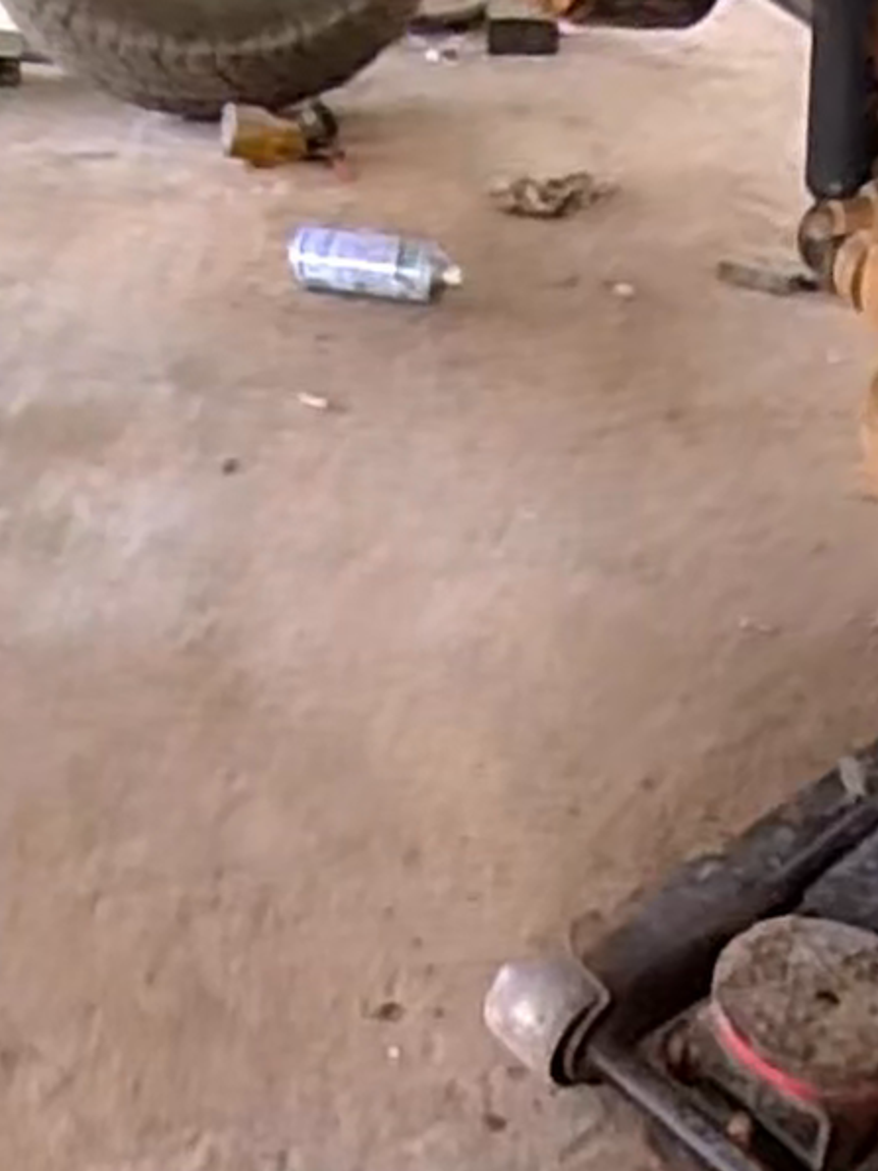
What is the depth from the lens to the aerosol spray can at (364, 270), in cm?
167.8
